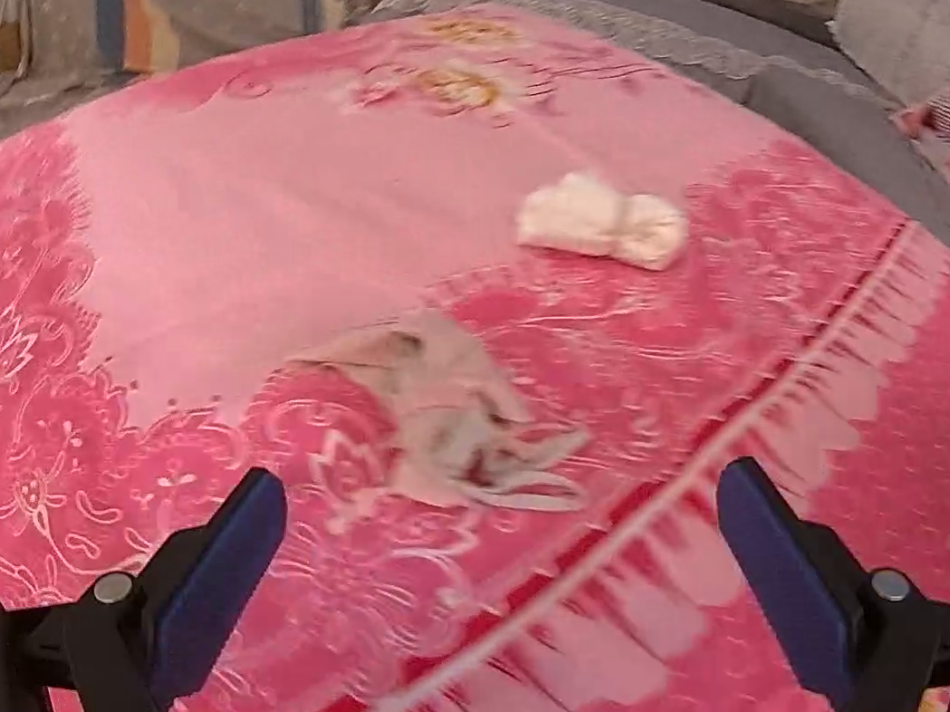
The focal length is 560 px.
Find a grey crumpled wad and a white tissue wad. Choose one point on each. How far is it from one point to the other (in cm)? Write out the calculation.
Grey crumpled wad: pixel (446, 418), depth ≈ 17.3 cm
White tissue wad: pixel (599, 232), depth ≈ 26.3 cm
Offset in the image plane ≈ 9.7 cm
Depth offset = 26.3 − 17.3 = 9.0 cm
Straight-line distance = √(offset in the image plane² + depth offset²) = √(9.7² + 9.0²) = 13.2 cm
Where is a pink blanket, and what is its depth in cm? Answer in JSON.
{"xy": [210, 245], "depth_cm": 24.9}
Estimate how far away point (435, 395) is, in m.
0.177
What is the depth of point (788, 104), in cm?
105.0
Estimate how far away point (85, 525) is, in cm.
14.2
